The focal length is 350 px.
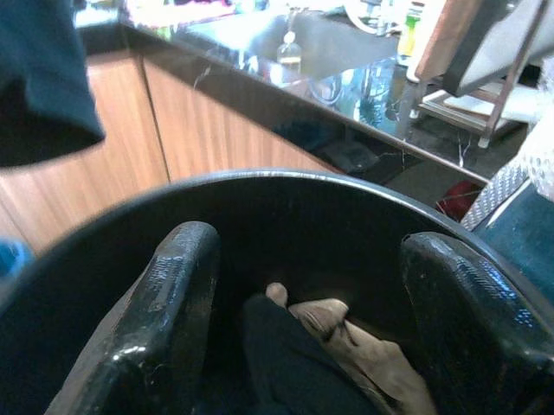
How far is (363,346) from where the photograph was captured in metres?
0.324

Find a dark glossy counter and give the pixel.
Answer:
[286, 81]

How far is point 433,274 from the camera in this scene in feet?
0.276

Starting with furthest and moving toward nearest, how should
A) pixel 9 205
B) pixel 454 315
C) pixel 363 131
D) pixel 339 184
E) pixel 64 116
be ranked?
pixel 9 205
pixel 363 131
pixel 339 184
pixel 64 116
pixel 454 315

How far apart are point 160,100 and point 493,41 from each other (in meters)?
1.028

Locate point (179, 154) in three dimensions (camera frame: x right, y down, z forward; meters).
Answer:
(-0.363, -0.195, 1.267)

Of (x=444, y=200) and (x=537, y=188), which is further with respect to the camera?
(x=444, y=200)

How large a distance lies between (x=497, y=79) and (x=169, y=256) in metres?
0.536

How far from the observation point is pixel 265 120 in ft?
2.492

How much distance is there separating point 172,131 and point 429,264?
124.0 cm

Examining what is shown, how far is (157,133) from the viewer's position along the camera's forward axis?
1367 millimetres

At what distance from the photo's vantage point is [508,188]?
35.0 cm

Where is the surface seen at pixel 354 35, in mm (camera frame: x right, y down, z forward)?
(203, -471, 952)

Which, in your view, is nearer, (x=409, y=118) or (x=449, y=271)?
(x=449, y=271)

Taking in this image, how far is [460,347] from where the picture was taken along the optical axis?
0.071 meters

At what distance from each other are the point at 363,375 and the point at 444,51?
0.383 m

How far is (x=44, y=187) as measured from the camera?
4.085 ft

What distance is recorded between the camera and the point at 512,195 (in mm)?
345
